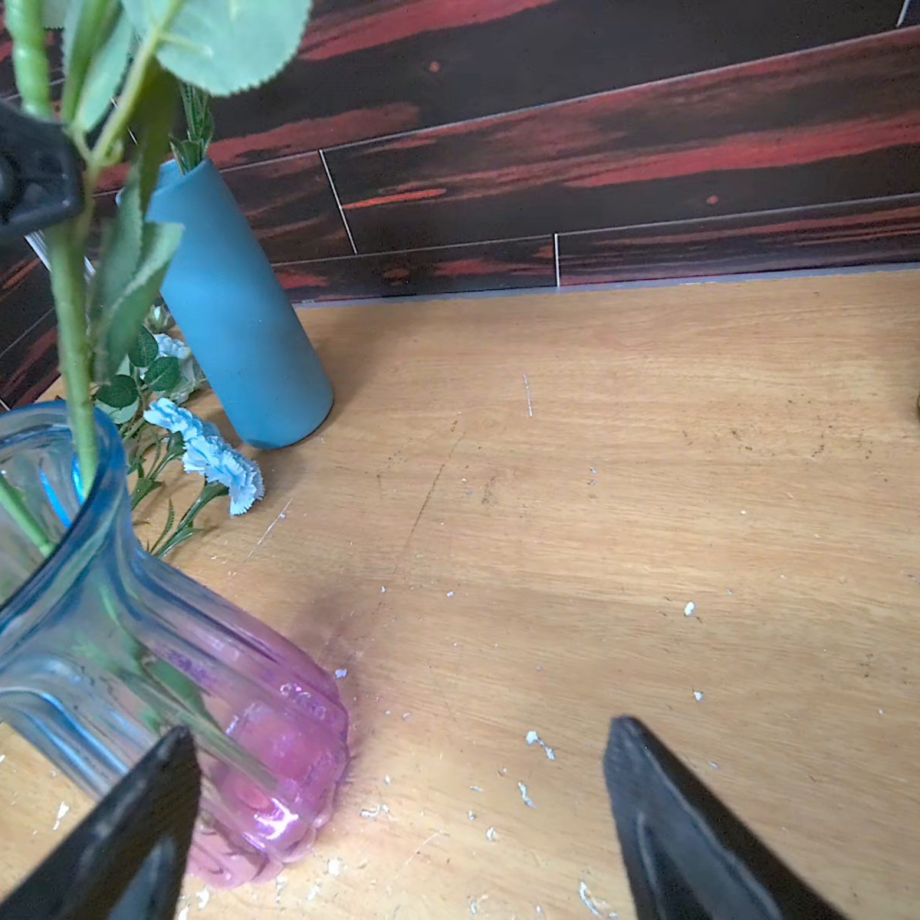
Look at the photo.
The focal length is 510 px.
Q: Find the gripper displacement, left-right and up-down in the camera view, that aligns it with the blue vase near 226,298. Answer in centimetres.
A: You'd go 12.9 centimeters left and 1.3 centimeters up.
Q: How far forward along the gripper's pointing direction does the blue vase near 226,298 sit relative to the gripper's fingertips? Answer in centimetres.
A: It's 33.6 centimeters.
